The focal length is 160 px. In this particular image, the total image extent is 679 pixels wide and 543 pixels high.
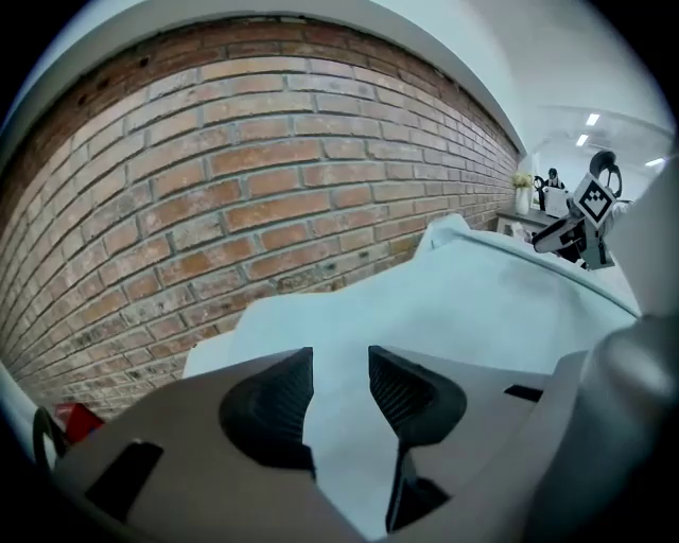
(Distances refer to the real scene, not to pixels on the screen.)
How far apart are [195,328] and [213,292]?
119 millimetres

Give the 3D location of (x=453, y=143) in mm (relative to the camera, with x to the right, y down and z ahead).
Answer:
(478, -540, 490)

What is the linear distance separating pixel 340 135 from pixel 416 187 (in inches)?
11.90

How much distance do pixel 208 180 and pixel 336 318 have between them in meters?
0.349

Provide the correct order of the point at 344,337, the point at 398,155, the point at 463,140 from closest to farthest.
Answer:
the point at 344,337 → the point at 398,155 → the point at 463,140

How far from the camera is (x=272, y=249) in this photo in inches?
13.39

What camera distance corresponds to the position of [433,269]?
31.5 cm

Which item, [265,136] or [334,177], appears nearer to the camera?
[265,136]

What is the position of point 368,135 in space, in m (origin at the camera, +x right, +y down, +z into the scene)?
(0.072, -0.352, 0.340)

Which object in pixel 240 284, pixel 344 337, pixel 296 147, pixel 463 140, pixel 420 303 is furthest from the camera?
pixel 463 140

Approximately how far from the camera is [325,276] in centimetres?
42.8

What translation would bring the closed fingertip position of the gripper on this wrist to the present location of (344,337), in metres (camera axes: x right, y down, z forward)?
(-0.004, 0.037, 0.095)

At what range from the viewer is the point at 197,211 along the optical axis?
24.1 cm

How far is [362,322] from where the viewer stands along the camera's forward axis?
0.223m

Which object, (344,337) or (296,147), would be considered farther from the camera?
(296,147)

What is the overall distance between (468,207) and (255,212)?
95.5cm

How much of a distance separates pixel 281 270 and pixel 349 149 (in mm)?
340

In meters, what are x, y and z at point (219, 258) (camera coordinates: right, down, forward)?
(-0.257, -0.026, 0.291)

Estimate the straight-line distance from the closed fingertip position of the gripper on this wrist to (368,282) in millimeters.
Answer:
202

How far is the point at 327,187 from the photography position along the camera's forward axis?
1.139 ft

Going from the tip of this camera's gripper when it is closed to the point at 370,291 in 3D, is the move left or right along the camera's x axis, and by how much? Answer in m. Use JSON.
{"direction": "right", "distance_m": 0.045}

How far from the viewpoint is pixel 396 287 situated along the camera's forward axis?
11.08 inches

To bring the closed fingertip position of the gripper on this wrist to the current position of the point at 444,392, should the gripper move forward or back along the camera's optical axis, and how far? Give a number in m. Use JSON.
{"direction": "back", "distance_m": 0.069}

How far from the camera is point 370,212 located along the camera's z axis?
0.425 m

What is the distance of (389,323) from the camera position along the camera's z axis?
214mm

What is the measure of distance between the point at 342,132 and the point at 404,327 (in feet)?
1.409
